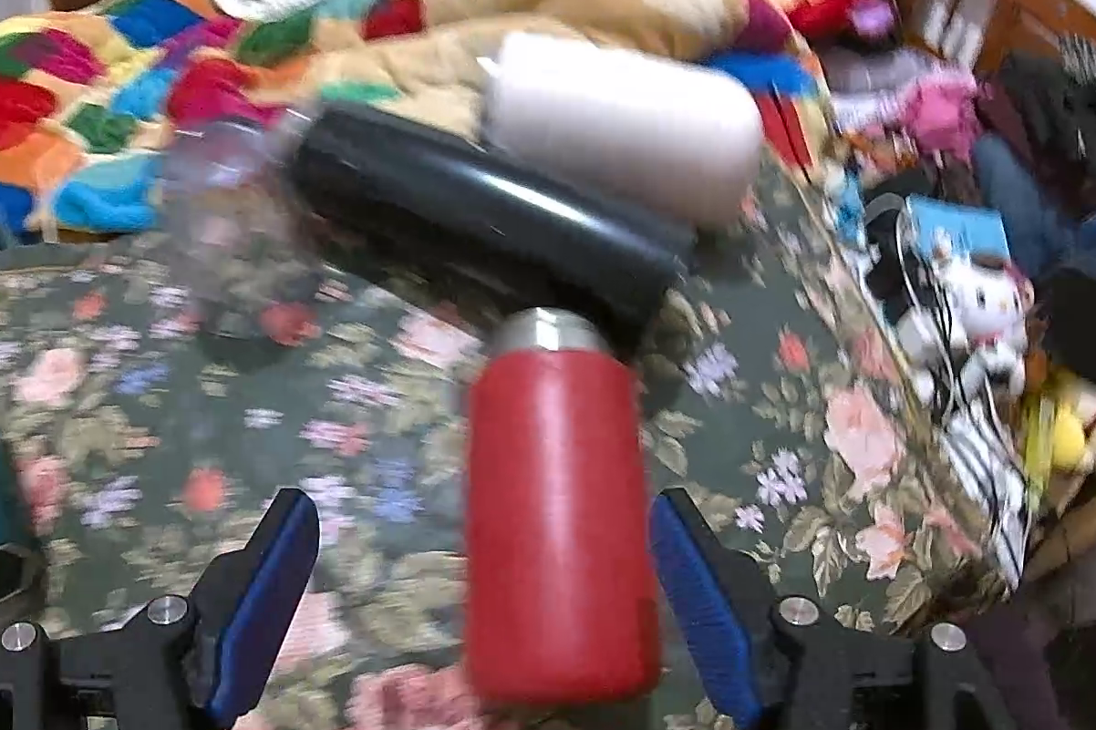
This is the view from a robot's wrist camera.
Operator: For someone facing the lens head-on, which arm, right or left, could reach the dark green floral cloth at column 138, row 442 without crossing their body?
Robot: right
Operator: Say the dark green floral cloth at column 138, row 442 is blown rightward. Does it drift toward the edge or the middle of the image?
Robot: the middle
